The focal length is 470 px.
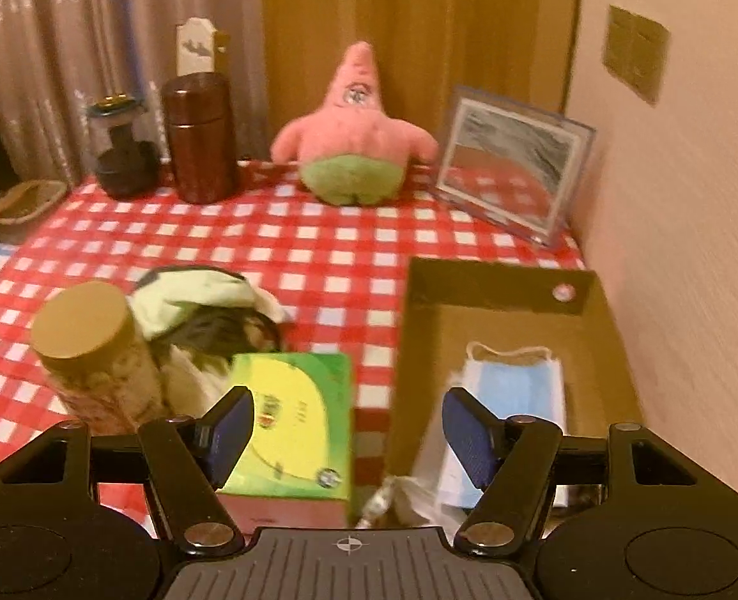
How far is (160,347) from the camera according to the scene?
423mm

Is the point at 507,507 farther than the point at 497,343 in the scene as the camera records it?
No

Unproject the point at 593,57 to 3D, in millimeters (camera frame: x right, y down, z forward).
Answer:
(321, -337, 560)

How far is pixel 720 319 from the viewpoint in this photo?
300 mm

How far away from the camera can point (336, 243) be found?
627mm

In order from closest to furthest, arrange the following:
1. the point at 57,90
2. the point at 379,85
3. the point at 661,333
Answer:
the point at 661,333 < the point at 379,85 < the point at 57,90

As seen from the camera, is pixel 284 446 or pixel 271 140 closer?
pixel 284 446

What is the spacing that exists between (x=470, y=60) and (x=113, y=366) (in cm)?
65.2

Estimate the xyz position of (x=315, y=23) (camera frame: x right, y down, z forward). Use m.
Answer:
(-0.080, -0.429, 0.652)

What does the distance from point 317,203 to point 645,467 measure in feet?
2.168

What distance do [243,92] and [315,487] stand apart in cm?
146.0

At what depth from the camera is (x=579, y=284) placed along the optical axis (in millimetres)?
494

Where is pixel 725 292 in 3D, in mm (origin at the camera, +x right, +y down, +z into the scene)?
(275, -3, 294)

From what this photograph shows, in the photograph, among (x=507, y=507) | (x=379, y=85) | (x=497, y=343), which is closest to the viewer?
(x=507, y=507)

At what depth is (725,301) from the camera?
0.963ft

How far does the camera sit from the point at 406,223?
0.662m

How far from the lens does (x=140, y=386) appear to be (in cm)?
36.2

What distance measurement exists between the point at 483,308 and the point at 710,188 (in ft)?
0.925

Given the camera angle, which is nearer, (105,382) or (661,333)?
(105,382)

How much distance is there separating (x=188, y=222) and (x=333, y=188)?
22.2 cm

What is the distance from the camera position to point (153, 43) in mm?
1421

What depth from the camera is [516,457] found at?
0.271ft

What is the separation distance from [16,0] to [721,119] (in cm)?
222.7
